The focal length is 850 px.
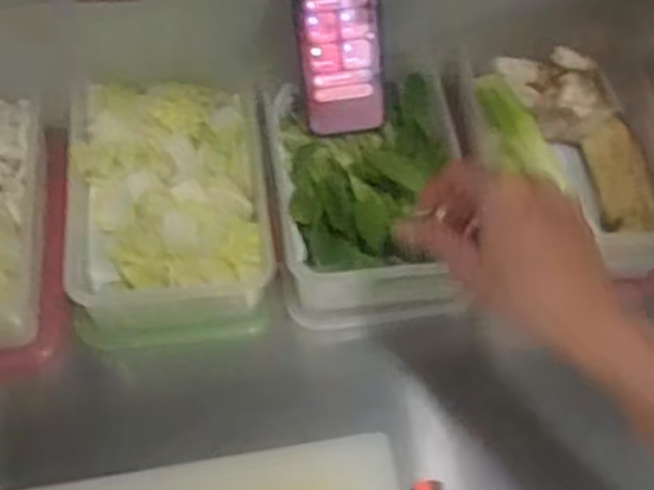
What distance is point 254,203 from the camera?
745mm

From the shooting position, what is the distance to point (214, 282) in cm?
69.9

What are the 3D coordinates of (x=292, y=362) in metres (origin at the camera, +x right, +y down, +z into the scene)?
(-0.032, 0.109, 0.789)

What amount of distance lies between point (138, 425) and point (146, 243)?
0.565 feet

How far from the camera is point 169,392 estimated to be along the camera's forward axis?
2.559 ft

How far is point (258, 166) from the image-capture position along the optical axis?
29.16 inches

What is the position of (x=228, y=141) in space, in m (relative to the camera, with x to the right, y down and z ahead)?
(-0.090, -0.094, 0.780)

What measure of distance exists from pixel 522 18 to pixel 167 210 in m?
0.376

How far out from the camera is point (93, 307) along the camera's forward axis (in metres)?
0.692

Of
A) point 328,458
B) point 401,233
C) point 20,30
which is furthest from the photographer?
point 20,30

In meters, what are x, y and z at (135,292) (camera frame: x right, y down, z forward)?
(-0.156, 0.039, 0.699)

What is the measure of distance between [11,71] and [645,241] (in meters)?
0.571

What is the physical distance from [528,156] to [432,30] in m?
0.166

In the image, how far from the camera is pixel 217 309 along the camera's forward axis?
71.4 cm

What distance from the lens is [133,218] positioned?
75.0 centimetres

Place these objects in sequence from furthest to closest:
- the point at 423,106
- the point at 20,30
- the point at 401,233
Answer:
the point at 423,106, the point at 20,30, the point at 401,233

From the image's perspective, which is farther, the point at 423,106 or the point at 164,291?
the point at 423,106

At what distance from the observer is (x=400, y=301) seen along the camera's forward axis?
70.6 cm

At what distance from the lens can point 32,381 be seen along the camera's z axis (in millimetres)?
729

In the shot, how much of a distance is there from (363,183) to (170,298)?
0.201 meters

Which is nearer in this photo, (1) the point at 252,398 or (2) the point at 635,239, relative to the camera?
(2) the point at 635,239

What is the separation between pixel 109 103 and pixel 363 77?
234mm
